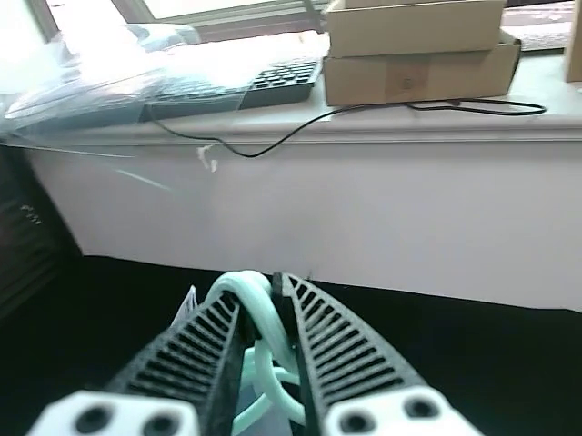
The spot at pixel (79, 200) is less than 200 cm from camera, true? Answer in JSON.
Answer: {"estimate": true}
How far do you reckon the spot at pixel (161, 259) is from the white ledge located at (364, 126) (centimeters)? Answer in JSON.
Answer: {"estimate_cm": 43.7}
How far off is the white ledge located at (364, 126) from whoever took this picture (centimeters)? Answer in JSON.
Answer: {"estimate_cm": 43.2}
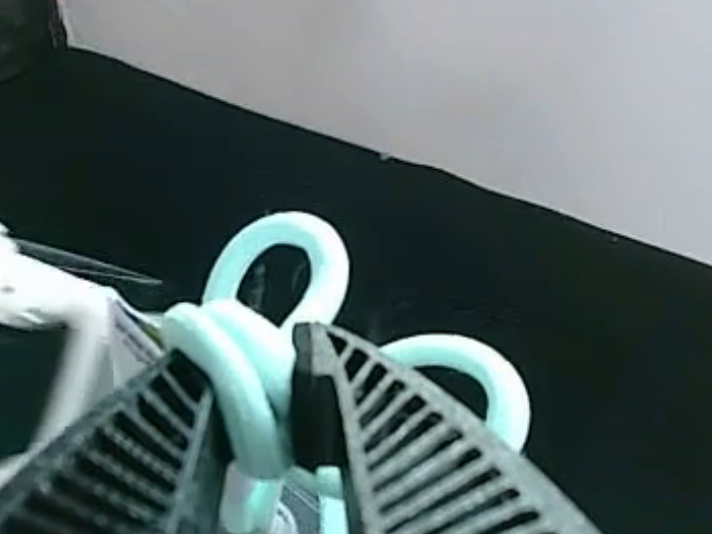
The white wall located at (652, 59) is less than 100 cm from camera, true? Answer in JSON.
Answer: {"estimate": true}
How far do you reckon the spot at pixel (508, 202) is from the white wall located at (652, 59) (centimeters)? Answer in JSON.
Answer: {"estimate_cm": 17.0}
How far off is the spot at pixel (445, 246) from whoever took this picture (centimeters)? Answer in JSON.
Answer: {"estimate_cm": 63.0}
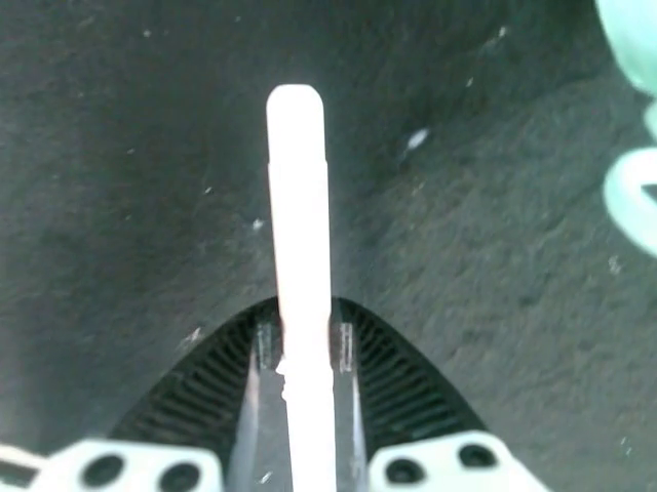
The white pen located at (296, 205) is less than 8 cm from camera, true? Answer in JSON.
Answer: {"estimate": false}
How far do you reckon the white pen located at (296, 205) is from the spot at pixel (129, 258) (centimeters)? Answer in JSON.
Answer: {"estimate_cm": 8.1}
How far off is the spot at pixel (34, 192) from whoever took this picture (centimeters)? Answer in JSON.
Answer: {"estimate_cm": 15.4}
